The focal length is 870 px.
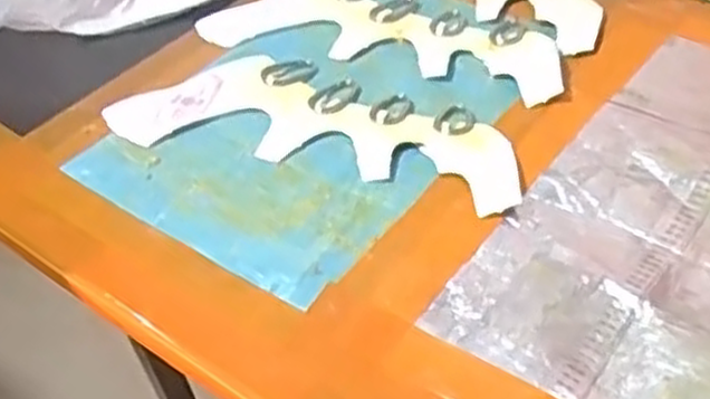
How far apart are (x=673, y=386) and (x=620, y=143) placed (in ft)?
0.445

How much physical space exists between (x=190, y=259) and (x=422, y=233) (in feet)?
0.345

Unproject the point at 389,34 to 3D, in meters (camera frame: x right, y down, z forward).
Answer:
(0.020, -0.096, 0.508)

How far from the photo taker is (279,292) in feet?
1.219

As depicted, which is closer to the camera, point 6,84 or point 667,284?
point 667,284

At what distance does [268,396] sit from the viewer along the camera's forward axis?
0.332 m

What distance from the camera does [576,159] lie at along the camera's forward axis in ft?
1.335

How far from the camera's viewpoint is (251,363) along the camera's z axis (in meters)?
0.343

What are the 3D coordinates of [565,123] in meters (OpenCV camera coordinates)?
(0.103, -0.037, 0.426)

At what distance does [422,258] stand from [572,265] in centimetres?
6.3

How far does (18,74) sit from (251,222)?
0.803ft

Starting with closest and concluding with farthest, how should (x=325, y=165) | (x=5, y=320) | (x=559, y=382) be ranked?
(x=559, y=382), (x=325, y=165), (x=5, y=320)

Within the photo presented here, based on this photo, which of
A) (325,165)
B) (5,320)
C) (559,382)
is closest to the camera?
(559,382)

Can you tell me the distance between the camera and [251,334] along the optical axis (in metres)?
0.354

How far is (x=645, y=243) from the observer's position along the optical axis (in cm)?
37.1

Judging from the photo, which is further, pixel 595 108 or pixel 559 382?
pixel 595 108

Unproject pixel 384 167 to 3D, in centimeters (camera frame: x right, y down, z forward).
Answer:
(1.4, -1.6, 42.2)

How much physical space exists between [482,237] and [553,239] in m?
0.030

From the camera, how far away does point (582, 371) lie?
0.326 meters

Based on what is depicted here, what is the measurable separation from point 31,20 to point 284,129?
0.211 metres

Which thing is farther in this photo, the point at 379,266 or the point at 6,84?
the point at 6,84

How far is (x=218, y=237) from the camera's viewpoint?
1.318 ft

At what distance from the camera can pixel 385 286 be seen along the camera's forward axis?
369 millimetres
